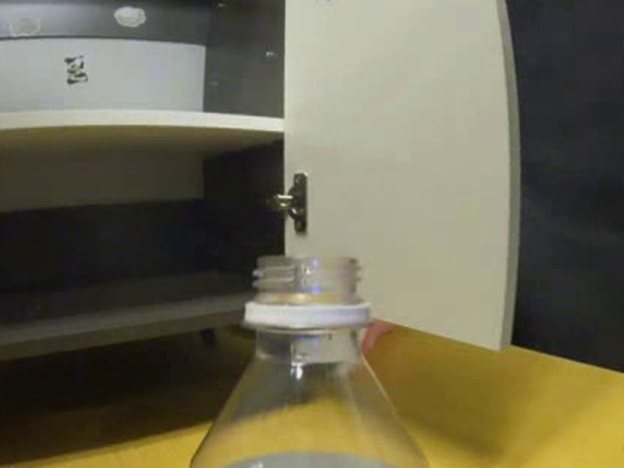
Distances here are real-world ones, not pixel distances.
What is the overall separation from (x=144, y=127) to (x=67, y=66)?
32.1cm

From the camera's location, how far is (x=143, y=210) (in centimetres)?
63.3

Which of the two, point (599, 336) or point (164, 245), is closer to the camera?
point (164, 245)

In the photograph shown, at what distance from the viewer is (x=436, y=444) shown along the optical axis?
37.8 centimetres

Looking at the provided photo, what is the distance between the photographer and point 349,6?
37.8 cm

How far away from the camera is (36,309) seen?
427 millimetres

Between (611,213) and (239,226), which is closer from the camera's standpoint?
(239,226)

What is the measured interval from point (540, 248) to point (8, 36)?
3.474 ft

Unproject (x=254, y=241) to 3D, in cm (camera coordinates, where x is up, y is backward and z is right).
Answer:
(-0.9, -54.5, -6.6)

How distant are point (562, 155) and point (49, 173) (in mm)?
1006

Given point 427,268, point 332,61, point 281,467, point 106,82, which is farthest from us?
point 106,82

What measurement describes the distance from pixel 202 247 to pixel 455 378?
1.315 feet

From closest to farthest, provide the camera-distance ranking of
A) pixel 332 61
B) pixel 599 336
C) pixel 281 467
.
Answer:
pixel 281 467 → pixel 332 61 → pixel 599 336

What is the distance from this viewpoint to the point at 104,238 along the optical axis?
1.977 feet

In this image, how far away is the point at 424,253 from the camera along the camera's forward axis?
0.318m

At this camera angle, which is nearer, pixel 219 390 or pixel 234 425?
pixel 234 425

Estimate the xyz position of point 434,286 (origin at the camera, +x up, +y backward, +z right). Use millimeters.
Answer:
(-38, -310, 82)

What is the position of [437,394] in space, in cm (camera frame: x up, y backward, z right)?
(-19.9, -48.8, 14.2)

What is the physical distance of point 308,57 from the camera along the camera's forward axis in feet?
1.409

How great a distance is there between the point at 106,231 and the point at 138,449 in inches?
13.52

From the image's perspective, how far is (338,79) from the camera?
1.296 ft

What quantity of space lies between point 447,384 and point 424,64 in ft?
1.314

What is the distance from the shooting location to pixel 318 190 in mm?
421
